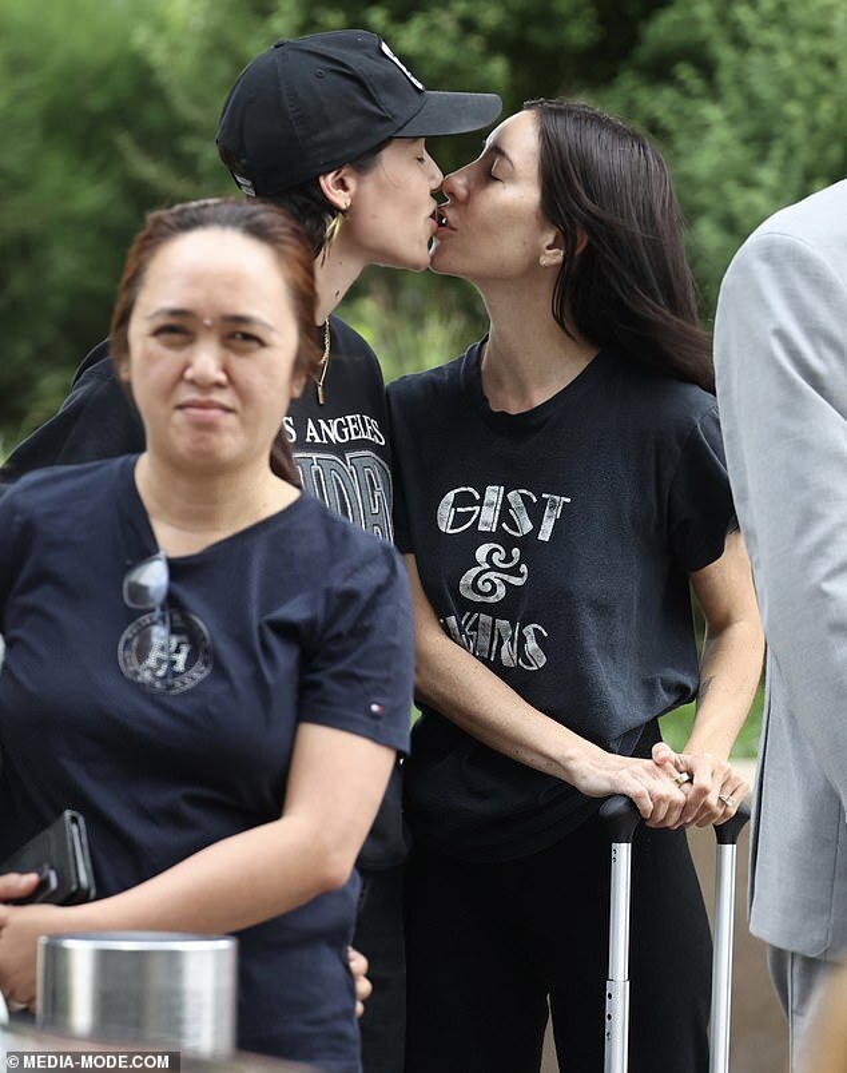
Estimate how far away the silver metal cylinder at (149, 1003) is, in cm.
312.5
